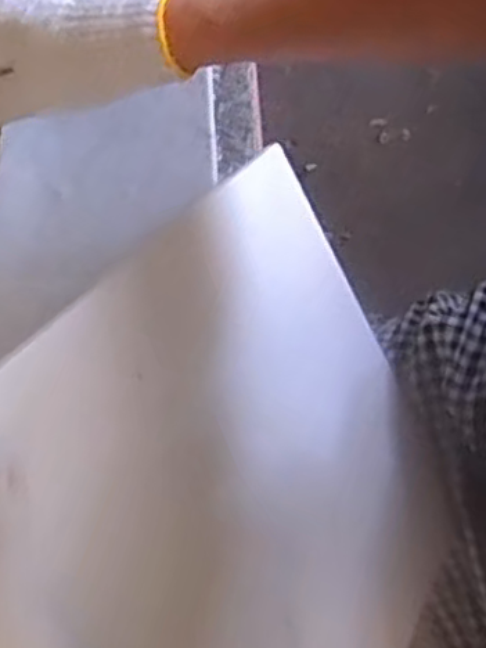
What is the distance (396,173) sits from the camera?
4.474 feet

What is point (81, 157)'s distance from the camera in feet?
1.755

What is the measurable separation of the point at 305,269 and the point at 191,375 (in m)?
0.125

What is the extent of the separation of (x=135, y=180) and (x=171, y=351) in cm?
13.8

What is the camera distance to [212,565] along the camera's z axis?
444mm

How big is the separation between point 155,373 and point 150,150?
0.169 meters

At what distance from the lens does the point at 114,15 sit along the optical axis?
405mm

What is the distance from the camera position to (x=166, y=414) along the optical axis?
43.7 cm

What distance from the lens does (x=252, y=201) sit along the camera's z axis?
52.6 cm

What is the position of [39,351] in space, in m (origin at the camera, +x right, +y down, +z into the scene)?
(-0.090, 0.010, 0.390)

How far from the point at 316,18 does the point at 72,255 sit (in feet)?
0.724

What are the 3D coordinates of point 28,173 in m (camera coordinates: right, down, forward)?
(-0.134, -0.095, 0.534)

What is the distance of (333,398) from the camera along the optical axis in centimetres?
55.8

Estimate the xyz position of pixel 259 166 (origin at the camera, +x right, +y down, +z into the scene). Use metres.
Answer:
(0.011, -0.101, 0.535)

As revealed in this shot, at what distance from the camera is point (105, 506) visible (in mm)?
388

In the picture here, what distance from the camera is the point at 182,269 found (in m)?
0.469
